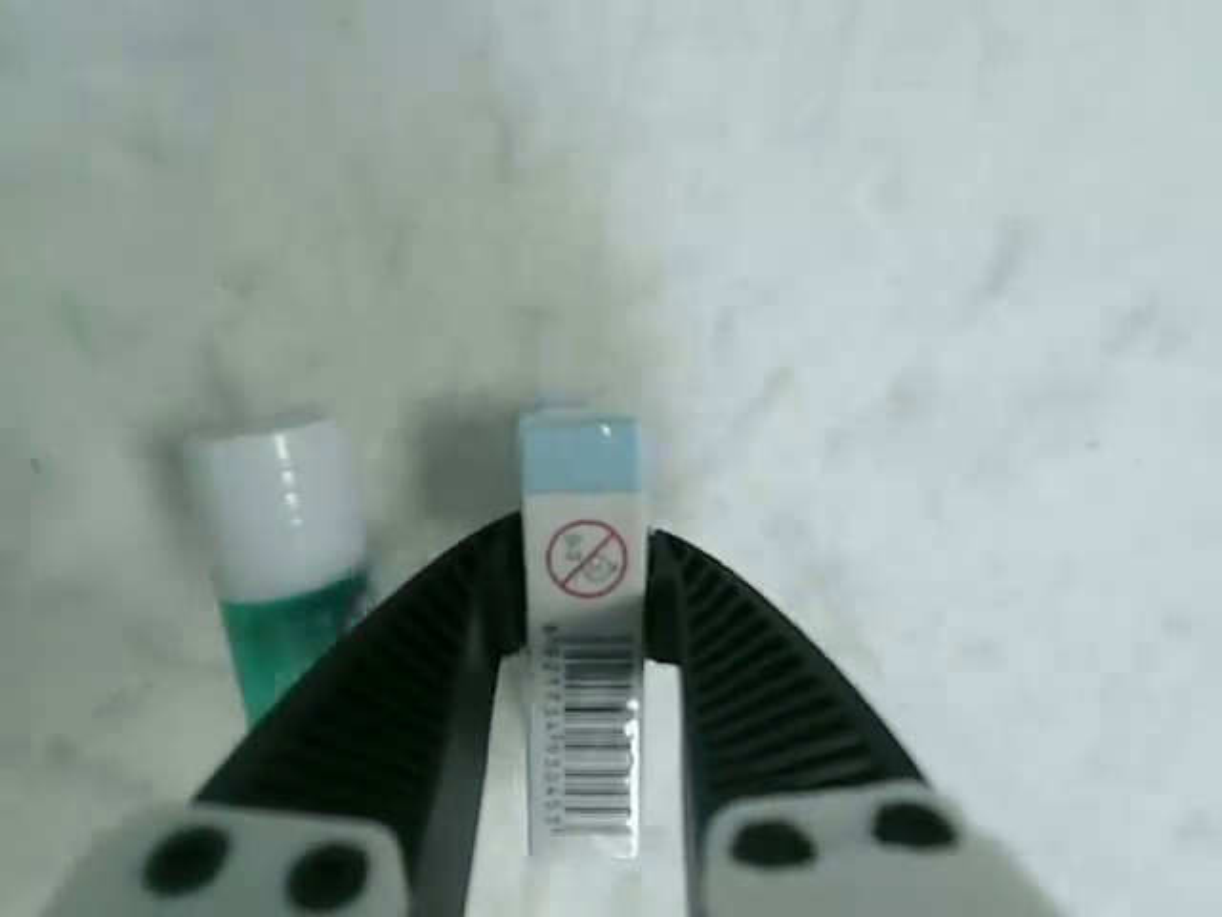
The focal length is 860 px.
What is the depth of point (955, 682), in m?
0.176
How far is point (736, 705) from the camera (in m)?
0.099
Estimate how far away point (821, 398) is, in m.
0.165
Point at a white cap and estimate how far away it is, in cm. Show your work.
Pixel: (289, 554)
Edges: (262, 427), (292, 594)
Span in the image = sqrt((292 - 262)^2 + (594 - 427)^2) = 170 px
Actual span ≈ 2.8 cm
Depth = focal length * actual span / span in the image = 860 * 2.8 / 170 = 14.2 cm
